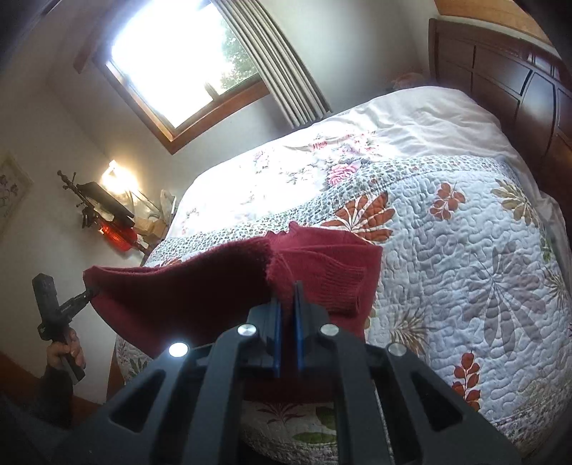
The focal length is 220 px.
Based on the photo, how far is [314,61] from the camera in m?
1.227

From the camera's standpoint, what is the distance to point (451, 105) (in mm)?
515

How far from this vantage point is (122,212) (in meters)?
1.939

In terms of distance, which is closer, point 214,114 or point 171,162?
point 214,114

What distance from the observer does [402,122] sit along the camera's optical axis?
0.666 meters

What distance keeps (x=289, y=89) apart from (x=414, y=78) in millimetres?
956

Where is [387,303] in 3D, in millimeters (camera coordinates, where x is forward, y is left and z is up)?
(354, -181, -125)

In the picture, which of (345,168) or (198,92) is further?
(198,92)

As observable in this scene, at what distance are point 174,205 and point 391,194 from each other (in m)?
2.684

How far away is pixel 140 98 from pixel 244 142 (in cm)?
135.1

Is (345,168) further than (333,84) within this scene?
No

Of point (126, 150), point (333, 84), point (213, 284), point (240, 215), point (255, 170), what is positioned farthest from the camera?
point (126, 150)

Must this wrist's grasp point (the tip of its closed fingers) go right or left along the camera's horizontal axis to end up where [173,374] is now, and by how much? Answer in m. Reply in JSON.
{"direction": "left", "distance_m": 0.036}

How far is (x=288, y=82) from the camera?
4.484 feet

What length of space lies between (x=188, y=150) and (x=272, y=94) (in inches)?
45.87

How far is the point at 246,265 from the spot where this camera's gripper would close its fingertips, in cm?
3.2

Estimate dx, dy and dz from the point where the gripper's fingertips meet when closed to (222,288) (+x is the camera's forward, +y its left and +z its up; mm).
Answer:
(10, 44, 1)

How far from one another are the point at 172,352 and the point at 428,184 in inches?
18.54

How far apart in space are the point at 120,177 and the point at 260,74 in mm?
2349

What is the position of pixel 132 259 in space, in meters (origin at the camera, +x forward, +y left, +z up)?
(2.339, 2.025, -0.331)

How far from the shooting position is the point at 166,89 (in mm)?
1627

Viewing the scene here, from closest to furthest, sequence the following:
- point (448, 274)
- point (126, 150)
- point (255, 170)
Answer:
point (448, 274)
point (255, 170)
point (126, 150)

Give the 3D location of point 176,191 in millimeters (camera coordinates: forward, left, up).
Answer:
(2532, 1419, 547)

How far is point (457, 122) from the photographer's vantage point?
490mm

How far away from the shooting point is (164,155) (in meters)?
2.136

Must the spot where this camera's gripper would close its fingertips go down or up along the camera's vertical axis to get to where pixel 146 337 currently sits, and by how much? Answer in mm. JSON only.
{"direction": "down", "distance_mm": 64}

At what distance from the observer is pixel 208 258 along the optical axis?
0.135 m
